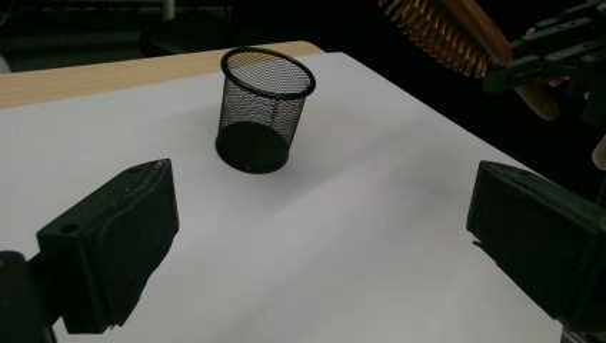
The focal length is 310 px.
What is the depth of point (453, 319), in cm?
26.7
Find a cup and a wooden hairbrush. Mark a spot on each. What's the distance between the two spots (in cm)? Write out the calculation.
Cup: at (270, 82), depth ≈ 33.7 cm
Wooden hairbrush: at (449, 26), depth ≈ 21.2 cm
Difference across the image ≈ 13.6 cm
Depth difference = 33.7 − 21.2 = 12.5 cm
Distance = √(difference across the image² + depth difference²) = √(13.6² + 12.5²) = 18.5 cm
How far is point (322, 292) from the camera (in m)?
0.25
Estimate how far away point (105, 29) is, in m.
1.69
